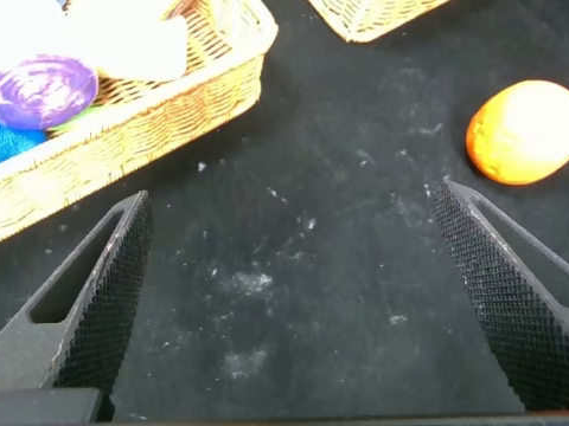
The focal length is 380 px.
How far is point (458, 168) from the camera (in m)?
0.312
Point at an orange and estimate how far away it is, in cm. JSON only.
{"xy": [526, 129], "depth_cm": 25.9}
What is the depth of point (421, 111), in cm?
32.7
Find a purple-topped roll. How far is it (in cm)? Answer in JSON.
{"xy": [31, 81], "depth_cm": 20.8}
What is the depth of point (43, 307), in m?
0.079
